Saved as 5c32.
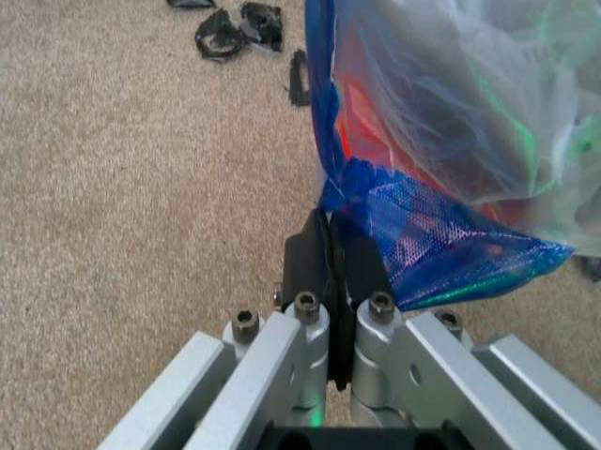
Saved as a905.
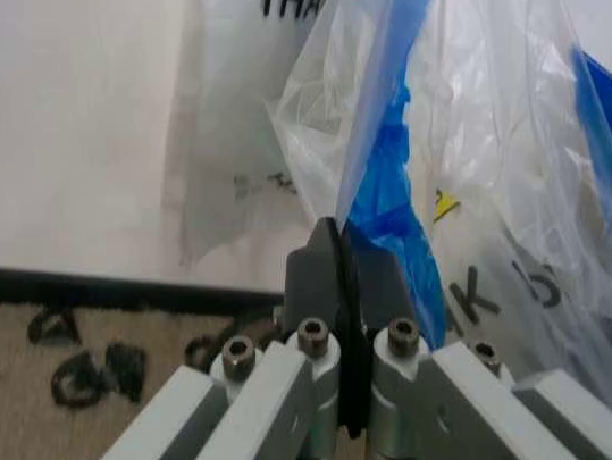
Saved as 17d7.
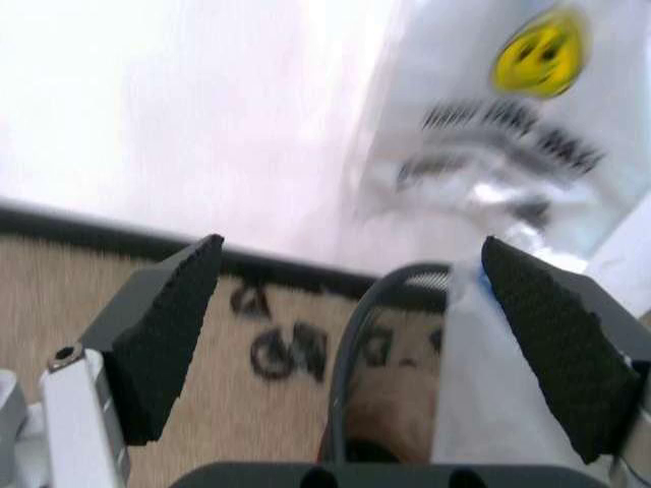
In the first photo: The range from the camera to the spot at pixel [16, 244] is 29 cm.
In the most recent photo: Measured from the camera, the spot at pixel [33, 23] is 32 cm away.
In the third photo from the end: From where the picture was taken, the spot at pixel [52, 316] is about 27 cm away.
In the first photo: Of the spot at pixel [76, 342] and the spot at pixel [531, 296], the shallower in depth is the spot at pixel [76, 342].
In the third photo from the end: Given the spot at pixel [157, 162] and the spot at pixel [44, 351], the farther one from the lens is the spot at pixel [157, 162].
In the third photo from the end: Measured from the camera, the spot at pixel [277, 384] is 7 cm away.
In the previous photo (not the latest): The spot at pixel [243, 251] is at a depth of 58 cm.
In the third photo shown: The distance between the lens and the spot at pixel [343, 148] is 41 cm.
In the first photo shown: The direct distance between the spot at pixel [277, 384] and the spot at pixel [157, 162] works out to 31 cm.
